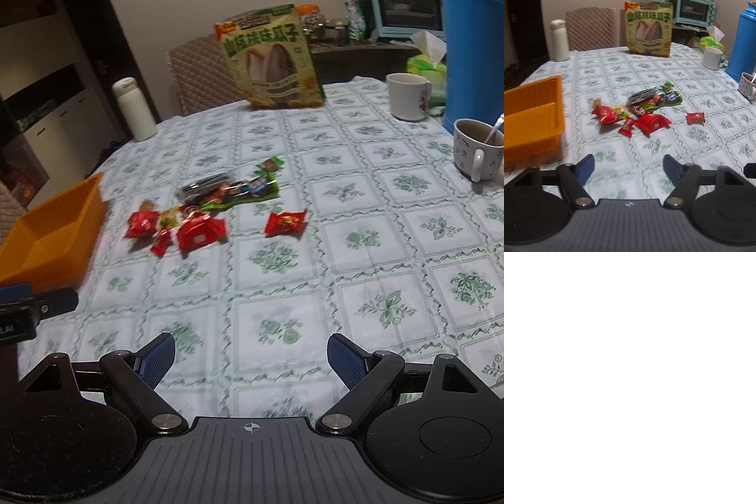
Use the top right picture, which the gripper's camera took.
| viewer distance to the spot at <702, 193> | 22.5 centimetres |
| the spot at <578, 36> depth from viewpoint | 106.5 centimetres |
| depth order the spot at <727, 41> vs the spot at <621, 121> - farther | the spot at <727, 41> |
| the empty orange tray at pixel <518, 120> depth value | 33.5 centimetres |
| the spot at <597, 187> distance from lens | 23.7 centimetres |
| viewer distance to the spot at <534, 112> | 35.6 centimetres |
| est. distance the spot at <534, 112> to the empty orange tray at pixel <518, 120> | 5.2 centimetres |
| distance from camera to the spot at <709, 109> | 38.2 centimetres |
